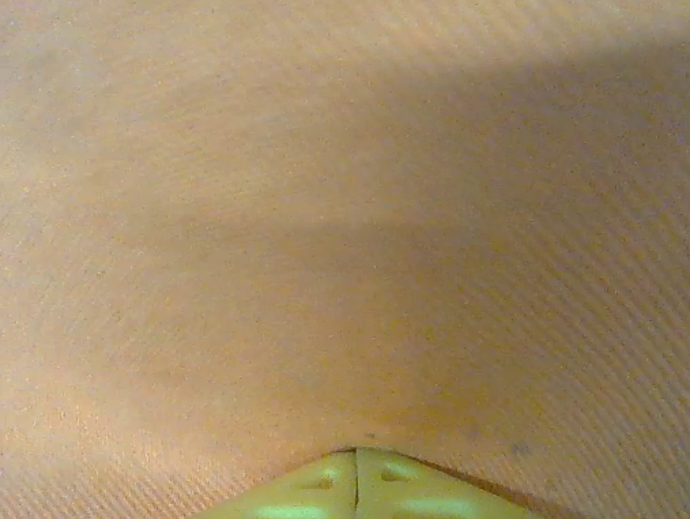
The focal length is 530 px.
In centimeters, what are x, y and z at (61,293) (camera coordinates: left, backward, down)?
(5.2, -9.8, 0.6)

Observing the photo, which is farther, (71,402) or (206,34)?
(71,402)

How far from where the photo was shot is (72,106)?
0.084m

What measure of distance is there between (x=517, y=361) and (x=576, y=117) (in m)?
0.036

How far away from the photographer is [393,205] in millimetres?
76

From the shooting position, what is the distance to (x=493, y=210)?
0.072 m

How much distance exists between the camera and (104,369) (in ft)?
0.320

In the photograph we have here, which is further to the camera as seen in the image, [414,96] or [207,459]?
[207,459]

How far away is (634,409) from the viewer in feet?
0.253

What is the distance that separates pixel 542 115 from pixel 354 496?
56 mm

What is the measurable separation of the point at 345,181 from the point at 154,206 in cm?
3.3

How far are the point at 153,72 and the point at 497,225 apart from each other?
5.4cm

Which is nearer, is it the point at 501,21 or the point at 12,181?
the point at 501,21

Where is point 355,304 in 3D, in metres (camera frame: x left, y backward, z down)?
(-0.002, -0.083, 0.007)

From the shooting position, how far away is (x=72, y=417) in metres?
0.098

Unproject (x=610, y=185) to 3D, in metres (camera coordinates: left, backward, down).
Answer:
(-0.033, -0.067, -0.009)

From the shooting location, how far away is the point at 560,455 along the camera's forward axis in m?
0.081

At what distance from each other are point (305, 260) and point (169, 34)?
0.123ft

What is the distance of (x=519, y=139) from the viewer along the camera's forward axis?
0.068 m

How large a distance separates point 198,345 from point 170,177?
29 millimetres

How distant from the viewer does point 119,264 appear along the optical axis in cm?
9.4
